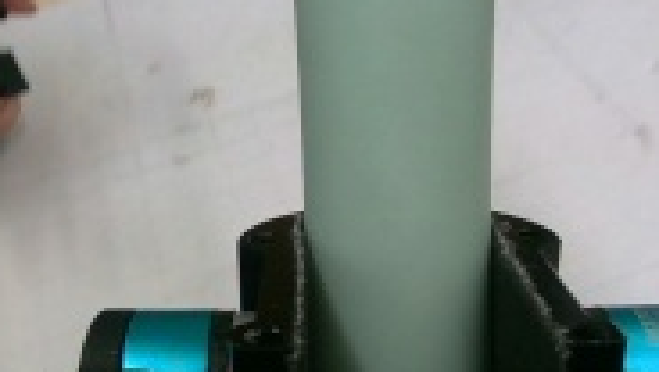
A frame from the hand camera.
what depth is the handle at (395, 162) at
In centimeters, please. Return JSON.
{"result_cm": 9.0}
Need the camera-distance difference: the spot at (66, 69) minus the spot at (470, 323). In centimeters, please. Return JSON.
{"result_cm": 45.2}
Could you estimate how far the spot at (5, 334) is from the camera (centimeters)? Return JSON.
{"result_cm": 38.2}
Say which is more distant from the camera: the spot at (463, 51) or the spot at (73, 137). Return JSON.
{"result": "spot at (73, 137)"}
